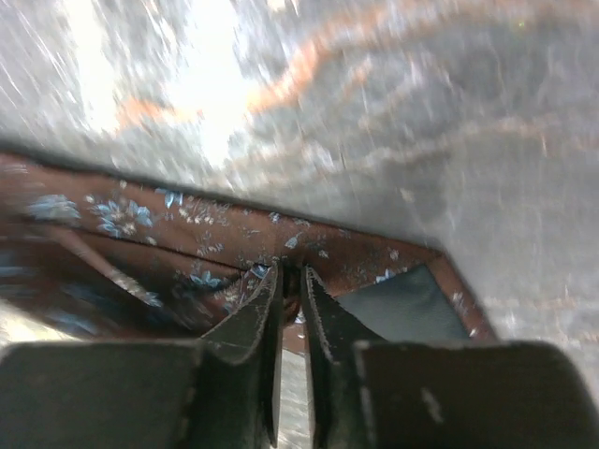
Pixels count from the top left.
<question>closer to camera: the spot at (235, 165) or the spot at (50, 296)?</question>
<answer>the spot at (235, 165)</answer>
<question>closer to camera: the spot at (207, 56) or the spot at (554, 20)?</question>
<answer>the spot at (554, 20)</answer>
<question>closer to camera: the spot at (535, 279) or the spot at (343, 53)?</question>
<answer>the spot at (343, 53)</answer>
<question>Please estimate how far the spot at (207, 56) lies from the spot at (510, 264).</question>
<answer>approximately 12.1 centimeters</answer>
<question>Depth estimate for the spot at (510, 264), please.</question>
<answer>approximately 12.5 centimeters</answer>
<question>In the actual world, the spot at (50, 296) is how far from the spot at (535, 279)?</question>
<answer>approximately 22.2 centimeters</answer>
